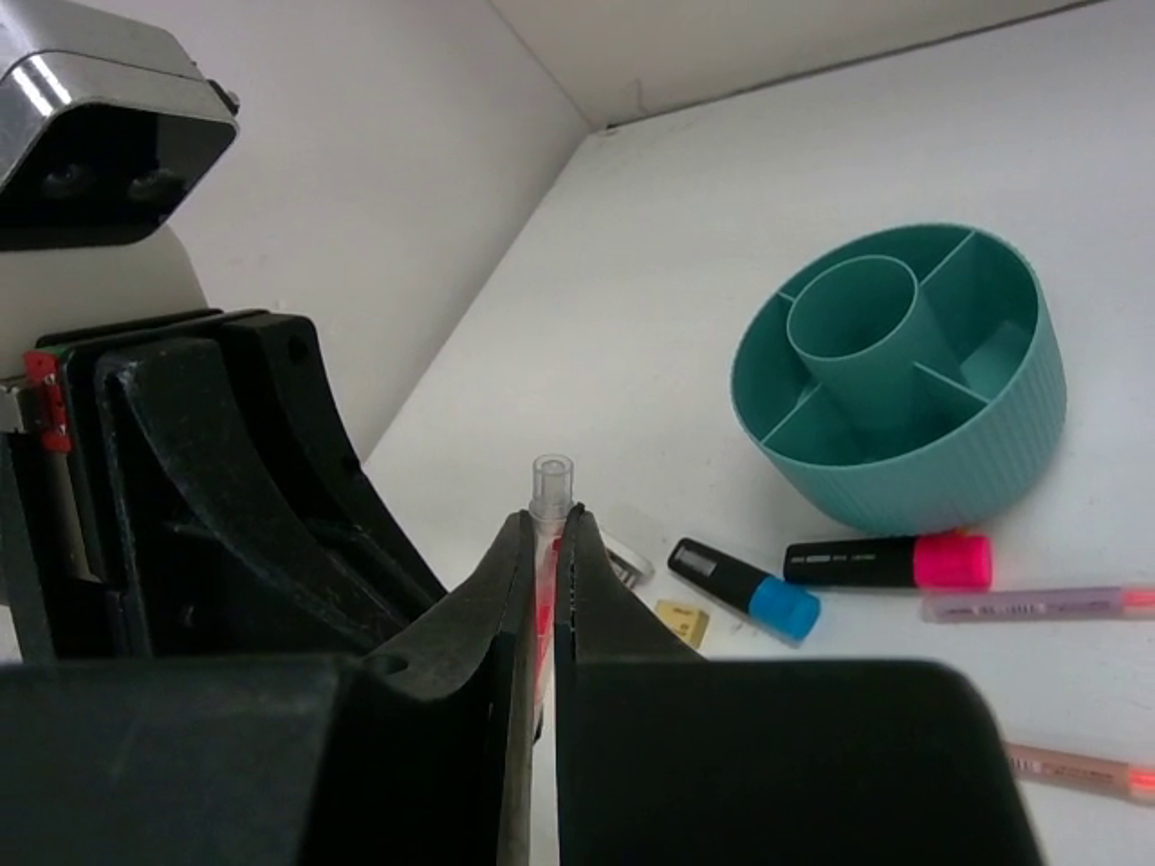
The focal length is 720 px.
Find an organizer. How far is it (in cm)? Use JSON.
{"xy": [899, 386], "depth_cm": 32.6}
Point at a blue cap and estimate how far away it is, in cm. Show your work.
Pixel: (784, 608)
Endpoints: (753, 594), (815, 622)
Size in pixels = sqrt((815 - 753)^2 + (622 - 594)^2) = 68 px
True size ≈ 3.5 cm
Depth = focal length * true size / size in pixels = 720 * 3.5 / 68 = 37.1 cm
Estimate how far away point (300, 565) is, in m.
0.152
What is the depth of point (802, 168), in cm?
61.4
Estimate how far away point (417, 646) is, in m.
0.080
